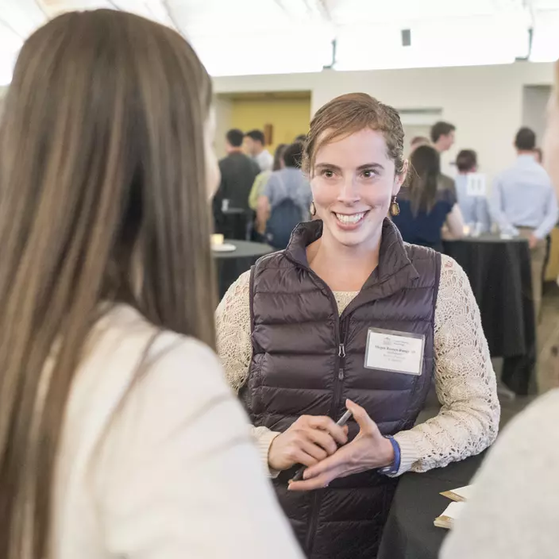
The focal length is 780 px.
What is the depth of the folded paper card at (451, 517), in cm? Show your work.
Edges: (455, 501), (441, 527)
Actual size ≈ 5.1 cm
Size in pixels = sqrt((455 - 441)^2 + (527 - 501)^2) = 30 px
Depth = focal length * actual size / size in pixels = 780 * 5.1 / 30 = 132.6 cm
